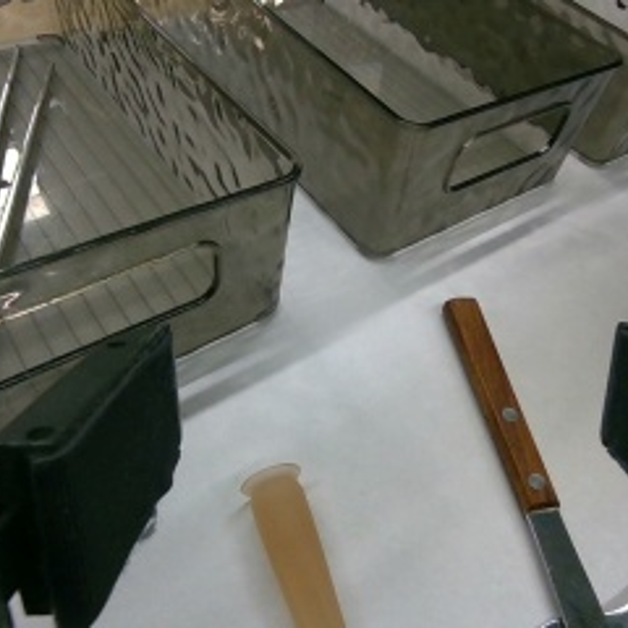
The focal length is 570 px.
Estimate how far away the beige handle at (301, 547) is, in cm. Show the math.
True span ≈ 1.7 cm
Endpoints: (267, 559), (320, 542)
Span in the image = √((320 - 267)² + (559 - 542)²) = 56 px
Distance = focal length × true span / span in the image = 570 × 1.7 / 56 = 17.3 cm
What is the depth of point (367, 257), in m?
0.279
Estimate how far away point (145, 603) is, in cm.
17.1
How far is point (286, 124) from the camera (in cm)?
28.5
